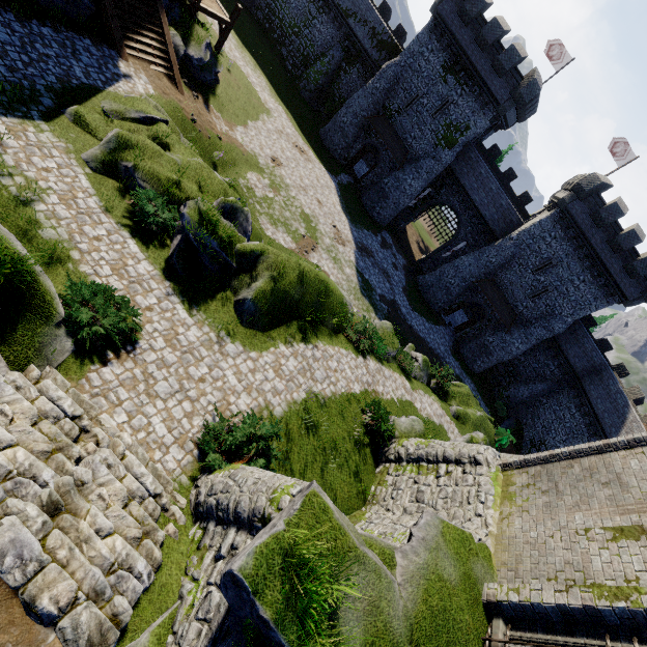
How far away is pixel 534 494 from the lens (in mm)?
9993

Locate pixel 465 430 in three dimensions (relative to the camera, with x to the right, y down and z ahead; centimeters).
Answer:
(976, 741, 2297)

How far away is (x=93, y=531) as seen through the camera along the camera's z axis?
236 inches

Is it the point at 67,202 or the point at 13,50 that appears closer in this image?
the point at 67,202

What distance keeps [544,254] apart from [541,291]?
3.52 metres

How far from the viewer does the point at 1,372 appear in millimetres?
6553

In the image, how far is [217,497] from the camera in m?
7.75

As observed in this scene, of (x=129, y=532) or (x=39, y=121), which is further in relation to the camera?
(x=39, y=121)

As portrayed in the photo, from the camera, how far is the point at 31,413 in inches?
256

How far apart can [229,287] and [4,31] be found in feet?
39.9

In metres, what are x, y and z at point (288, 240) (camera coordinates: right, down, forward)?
(-2.34, -5.58, 22.16)

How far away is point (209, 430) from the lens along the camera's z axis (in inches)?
374

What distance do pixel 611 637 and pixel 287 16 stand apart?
5161 centimetres

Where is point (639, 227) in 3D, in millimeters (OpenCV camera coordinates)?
(25438, -7733, 26821)

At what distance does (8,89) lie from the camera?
35.7 ft

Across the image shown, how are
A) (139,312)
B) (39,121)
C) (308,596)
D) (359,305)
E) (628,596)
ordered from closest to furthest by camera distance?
(308,596)
(628,596)
(139,312)
(39,121)
(359,305)

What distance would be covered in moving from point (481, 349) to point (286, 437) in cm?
3018

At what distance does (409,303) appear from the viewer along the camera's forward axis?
32275mm

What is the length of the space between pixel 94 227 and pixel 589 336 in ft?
131

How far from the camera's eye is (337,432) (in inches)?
514

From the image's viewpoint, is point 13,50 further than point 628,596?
Yes

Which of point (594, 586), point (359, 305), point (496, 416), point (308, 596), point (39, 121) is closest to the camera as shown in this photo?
point (308, 596)

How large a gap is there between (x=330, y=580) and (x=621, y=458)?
9192 millimetres
